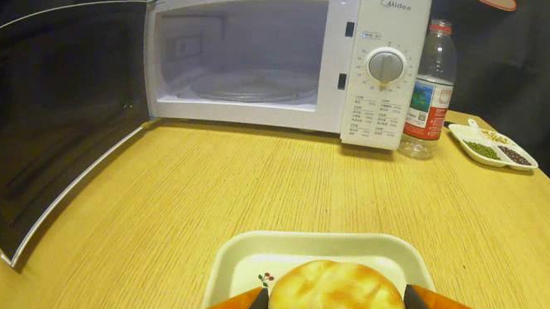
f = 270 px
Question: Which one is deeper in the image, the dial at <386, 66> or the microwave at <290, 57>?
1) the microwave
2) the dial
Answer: 1

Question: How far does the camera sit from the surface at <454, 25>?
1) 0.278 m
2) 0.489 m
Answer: 2

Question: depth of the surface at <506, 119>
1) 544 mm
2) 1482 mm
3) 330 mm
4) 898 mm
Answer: 1

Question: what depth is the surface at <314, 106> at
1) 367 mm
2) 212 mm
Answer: 1

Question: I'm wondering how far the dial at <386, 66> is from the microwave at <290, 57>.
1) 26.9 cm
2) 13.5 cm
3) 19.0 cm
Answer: 2

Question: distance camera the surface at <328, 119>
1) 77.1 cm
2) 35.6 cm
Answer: 2

